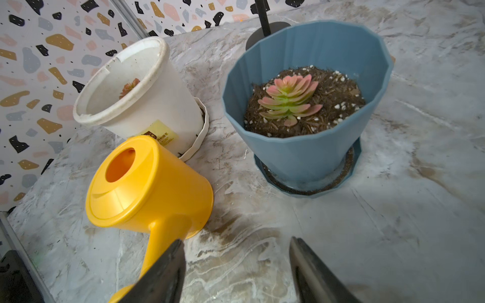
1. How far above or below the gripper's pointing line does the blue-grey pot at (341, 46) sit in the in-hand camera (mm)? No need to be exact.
Up by 99 millimeters
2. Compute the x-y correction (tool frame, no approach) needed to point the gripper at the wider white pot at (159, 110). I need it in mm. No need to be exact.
Left by 118 millimeters and up by 25 millimeters
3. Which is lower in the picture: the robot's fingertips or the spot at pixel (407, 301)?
The spot at pixel (407, 301)
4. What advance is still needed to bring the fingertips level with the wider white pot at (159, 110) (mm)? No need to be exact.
182 millimeters
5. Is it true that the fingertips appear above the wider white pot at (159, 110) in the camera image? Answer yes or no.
No
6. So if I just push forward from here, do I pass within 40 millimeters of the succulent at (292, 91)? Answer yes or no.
No
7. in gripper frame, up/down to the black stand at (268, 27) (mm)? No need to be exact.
Up by 145 millimeters
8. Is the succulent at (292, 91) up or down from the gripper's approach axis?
Up
